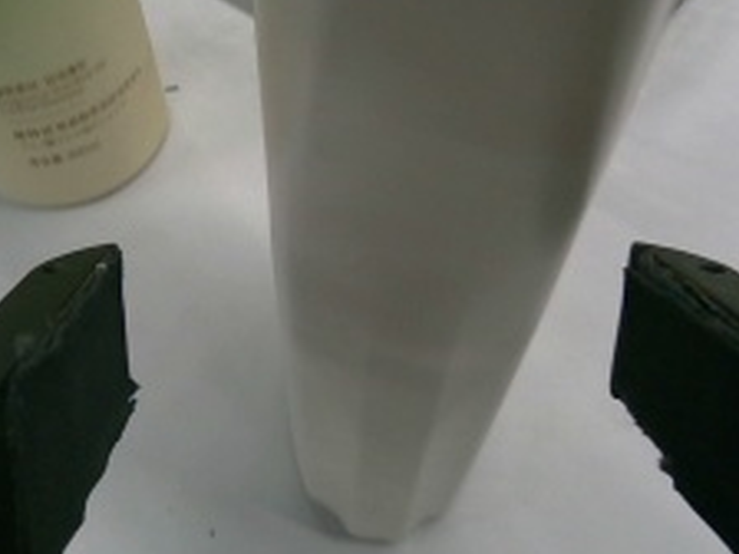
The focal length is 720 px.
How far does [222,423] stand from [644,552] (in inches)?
4.80

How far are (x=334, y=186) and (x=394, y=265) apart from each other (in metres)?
0.02

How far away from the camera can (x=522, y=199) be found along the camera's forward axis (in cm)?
9.9

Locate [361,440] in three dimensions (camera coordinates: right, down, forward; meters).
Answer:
(-0.002, 0.035, 0.155)

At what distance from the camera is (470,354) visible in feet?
0.42

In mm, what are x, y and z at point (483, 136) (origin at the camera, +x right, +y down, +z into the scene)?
(14, -17, 90)

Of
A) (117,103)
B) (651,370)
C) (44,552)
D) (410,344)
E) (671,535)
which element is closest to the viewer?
(44,552)

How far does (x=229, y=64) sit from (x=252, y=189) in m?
0.07

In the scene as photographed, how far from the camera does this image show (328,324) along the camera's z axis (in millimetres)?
128

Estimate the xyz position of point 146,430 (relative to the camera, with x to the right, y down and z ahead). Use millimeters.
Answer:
(-67, 46, 212)

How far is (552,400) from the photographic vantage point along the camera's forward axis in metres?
0.22

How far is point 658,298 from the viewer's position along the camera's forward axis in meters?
0.09

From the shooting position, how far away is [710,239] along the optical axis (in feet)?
0.84

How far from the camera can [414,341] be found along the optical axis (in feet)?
0.41

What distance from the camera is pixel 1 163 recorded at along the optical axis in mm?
232

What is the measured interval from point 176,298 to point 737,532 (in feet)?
0.62

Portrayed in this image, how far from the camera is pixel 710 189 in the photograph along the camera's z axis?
0.27m

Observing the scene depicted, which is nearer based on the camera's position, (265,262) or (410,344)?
(410,344)

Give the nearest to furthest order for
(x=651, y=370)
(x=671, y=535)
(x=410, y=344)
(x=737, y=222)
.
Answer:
1. (x=651, y=370)
2. (x=410, y=344)
3. (x=671, y=535)
4. (x=737, y=222)

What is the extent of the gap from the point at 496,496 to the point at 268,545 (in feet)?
0.21

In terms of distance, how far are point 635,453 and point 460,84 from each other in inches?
6.46

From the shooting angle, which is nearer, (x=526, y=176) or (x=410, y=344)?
(x=526, y=176)

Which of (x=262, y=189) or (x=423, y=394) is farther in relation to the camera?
(x=262, y=189)
